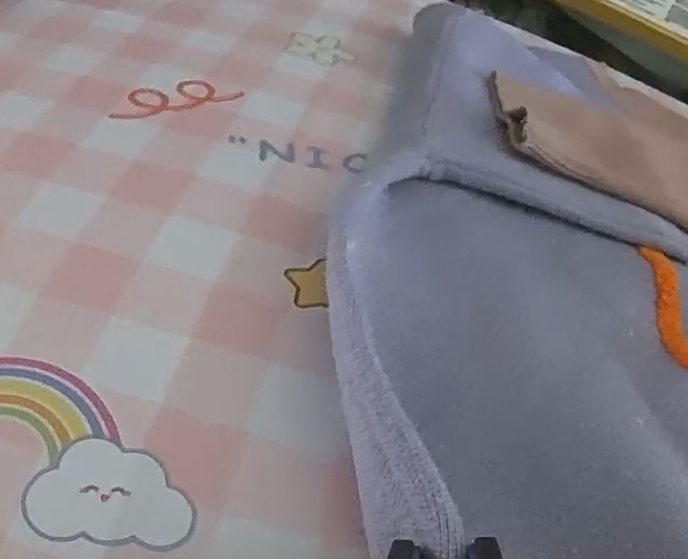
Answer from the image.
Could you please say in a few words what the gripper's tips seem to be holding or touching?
The ribbed edge of greyish-lavender fabric
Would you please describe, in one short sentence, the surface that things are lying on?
They are lying on a pink and white checked surface with cartoon prints.
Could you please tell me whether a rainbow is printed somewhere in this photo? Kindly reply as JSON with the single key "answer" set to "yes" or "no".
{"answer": "yes"}
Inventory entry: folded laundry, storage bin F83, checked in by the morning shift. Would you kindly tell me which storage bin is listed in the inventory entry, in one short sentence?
The storage bin listed is F83.
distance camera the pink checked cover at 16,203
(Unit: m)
roughly 0.24 metres
